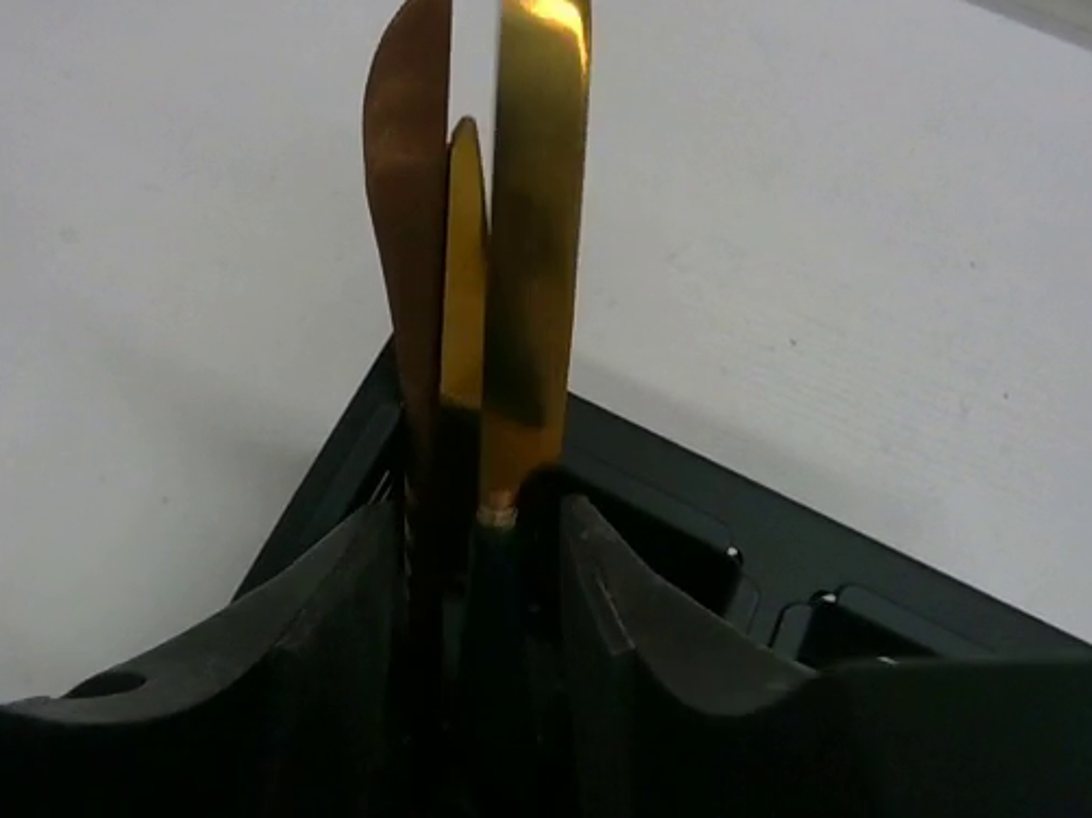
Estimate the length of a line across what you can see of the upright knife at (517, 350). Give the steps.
Real span ≈ 1.3 cm
Edges: (483, 348), (568, 353)
Span in pixels = √((568 − 483)² + (353 − 348)²) = 85 px
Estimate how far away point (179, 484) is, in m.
0.296
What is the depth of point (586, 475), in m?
0.173
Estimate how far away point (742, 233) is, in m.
0.351
